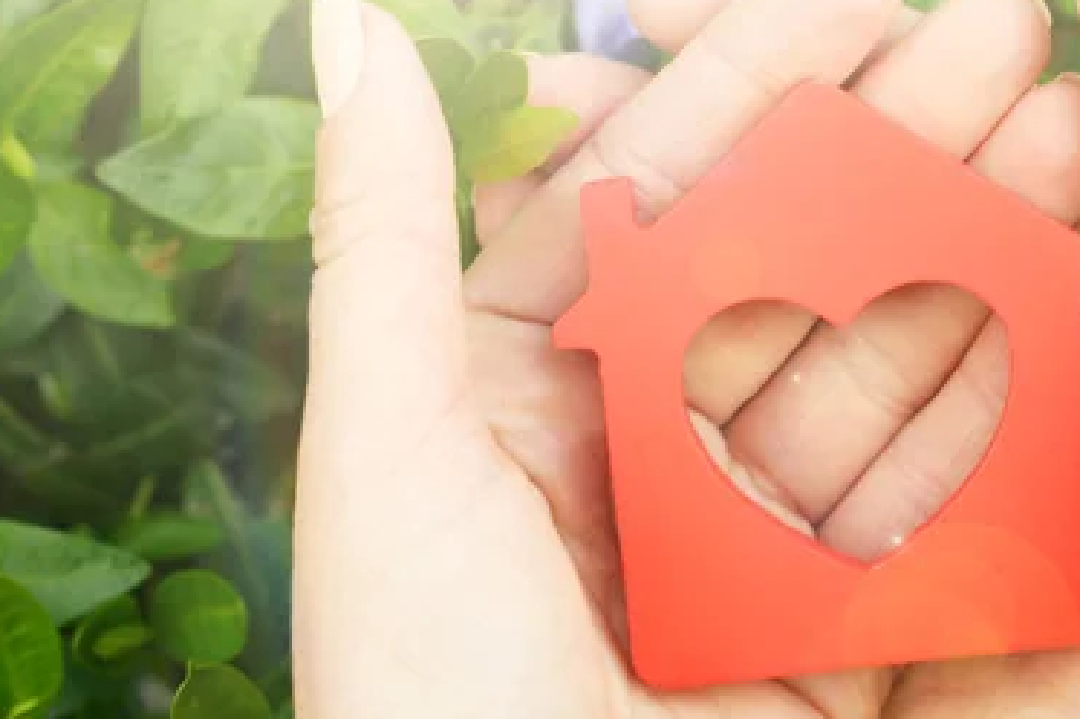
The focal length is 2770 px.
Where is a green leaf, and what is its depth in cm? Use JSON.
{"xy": [226, 171], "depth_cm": 40.7}
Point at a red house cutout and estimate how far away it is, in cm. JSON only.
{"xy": [833, 264], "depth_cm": 44.7}
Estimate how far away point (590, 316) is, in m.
0.436
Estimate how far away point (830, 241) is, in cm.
44.6
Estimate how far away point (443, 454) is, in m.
0.401
